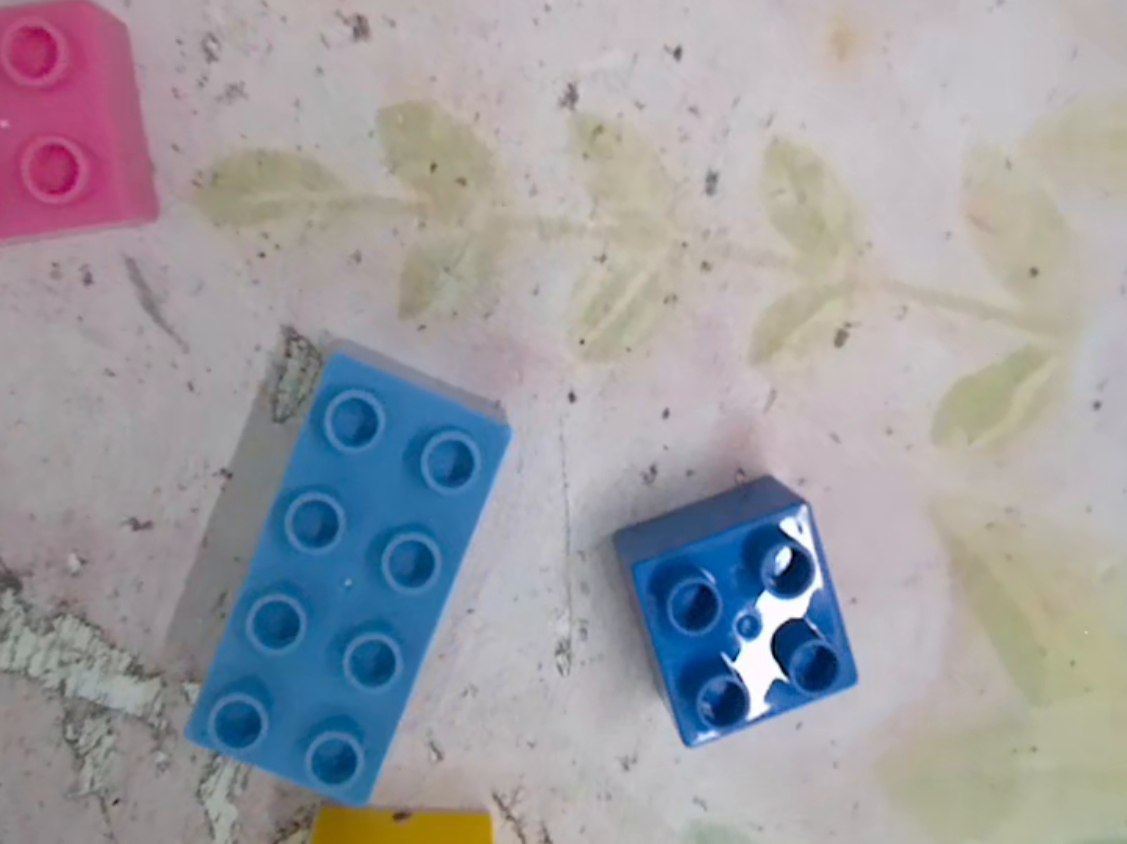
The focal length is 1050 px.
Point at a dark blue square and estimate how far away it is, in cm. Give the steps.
Pixel: (730, 560)
Edges: (651, 639), (833, 575)
Span in the image = sqrt((833 - 651)^2 + (639 - 575)^2) = 193 px
Real span ≈ 3.1 cm
Distance from the camera = focal length * real span / span in the image = 1050 * 3.1 / 193 = 16.9 cm
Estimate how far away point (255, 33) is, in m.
0.178
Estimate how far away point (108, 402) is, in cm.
18.2
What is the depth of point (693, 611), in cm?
17.2
